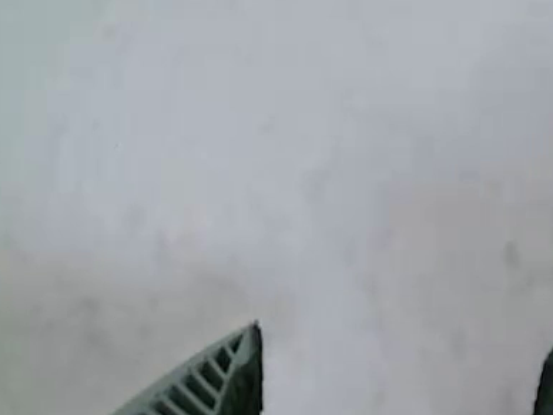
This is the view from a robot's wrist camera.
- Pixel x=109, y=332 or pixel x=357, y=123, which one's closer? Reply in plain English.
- Pixel x=109, y=332, by the look of it.
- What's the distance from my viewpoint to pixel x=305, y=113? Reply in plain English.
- Maybe 9.2 inches.
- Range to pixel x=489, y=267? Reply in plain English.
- I'd say 8.3 inches.
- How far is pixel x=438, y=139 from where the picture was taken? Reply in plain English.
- About 9.0 inches from the camera.
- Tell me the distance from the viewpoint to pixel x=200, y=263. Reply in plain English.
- Estimated at 8.3 inches.
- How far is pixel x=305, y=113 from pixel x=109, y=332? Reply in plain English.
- They're about 4.0 inches apart.
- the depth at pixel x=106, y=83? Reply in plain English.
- I'd estimate 9.3 inches.
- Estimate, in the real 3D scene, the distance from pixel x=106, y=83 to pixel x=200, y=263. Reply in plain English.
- Roughly 3.0 inches in a straight line.
